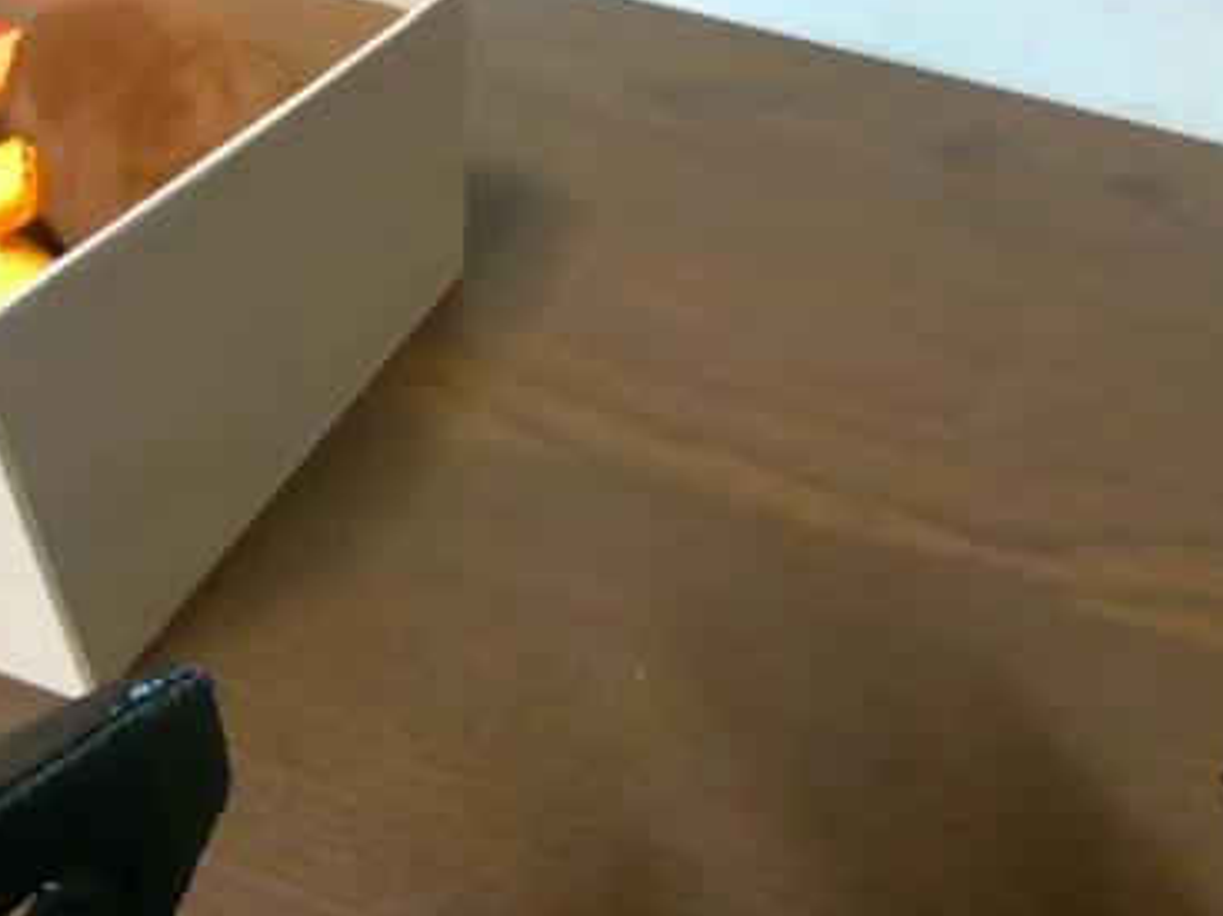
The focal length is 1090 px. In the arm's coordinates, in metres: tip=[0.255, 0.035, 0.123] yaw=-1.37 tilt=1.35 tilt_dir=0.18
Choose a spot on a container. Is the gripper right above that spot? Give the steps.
Container: pixel (164, 408)
Spot straight below the gripper: below the picture
Offset right in the picture ≈ -0.112 m
Offset up in the picture ≈ 0.122 m
Picture right, in the arm's axes = (cos(yaw), sin(yaw)) = (cos(-1.37), sin(-1.37)) = (0.199, -0.980)
Picture up, in the arm's axes = (-sin(yaw), cos(yaw)) = (0.980, 0.199)
Move = offset right × picture right + offset up × picture up = -0.112 × (0.199, -0.980) + 0.122 × (0.980, 0.199) = (0.097, 0.134) m
Target = tip + move = (0.255, 0.035) + (0.097, 0.134) = (0.352, 0.169) m
Distance to move = √(0.097² + 0.134²) = 0.165 m
Lined up (within 0.02 m)? 0.165 ≥ 0.02, so no
